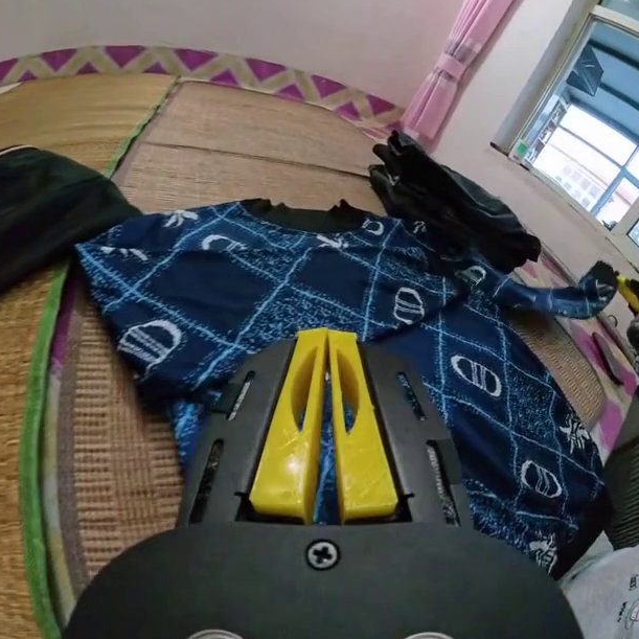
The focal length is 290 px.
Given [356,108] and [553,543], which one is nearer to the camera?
[553,543]

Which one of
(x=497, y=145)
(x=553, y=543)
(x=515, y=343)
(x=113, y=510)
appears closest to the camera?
(x=113, y=510)

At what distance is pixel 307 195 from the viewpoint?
56.2 centimetres

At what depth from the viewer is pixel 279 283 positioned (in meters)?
0.345

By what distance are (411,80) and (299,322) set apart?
7.026 feet

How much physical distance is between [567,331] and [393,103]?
6.155 ft

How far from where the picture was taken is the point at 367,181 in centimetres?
74.7

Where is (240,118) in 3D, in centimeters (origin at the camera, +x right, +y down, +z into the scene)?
(-26.8, -66.1, 82.7)

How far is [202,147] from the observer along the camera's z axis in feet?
1.868

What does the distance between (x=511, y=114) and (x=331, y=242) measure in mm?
1630

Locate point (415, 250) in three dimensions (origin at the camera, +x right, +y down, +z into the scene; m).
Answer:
(0.175, -0.127, 0.512)

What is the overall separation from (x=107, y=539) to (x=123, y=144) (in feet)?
2.167

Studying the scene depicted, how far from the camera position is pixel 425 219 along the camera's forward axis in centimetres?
56.9

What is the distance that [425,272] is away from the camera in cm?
47.8

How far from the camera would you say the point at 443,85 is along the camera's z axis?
1.371 metres

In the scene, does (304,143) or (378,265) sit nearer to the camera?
(378,265)

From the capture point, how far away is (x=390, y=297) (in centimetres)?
39.8

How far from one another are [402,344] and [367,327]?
4.7 cm

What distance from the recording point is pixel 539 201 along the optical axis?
45.20 inches

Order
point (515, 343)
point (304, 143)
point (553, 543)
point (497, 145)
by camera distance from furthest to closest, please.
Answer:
1. point (497, 145)
2. point (304, 143)
3. point (515, 343)
4. point (553, 543)

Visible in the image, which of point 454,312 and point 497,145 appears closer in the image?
point 454,312

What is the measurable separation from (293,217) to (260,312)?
0.736 ft

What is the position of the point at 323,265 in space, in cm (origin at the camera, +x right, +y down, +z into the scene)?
(0.5, -7.4, 39.7)
